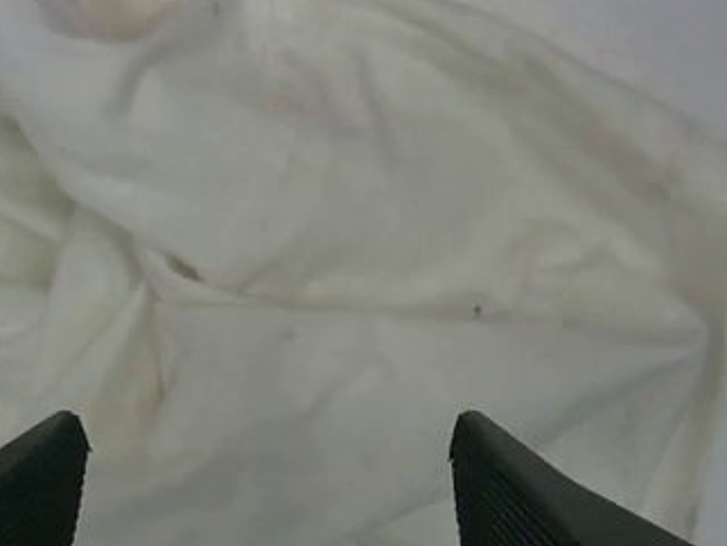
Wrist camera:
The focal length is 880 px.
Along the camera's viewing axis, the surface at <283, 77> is 297 mm out.
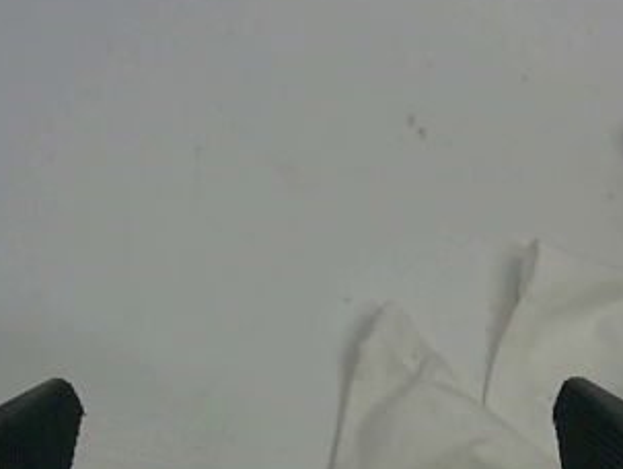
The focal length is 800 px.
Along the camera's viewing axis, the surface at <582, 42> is 594 mm out.
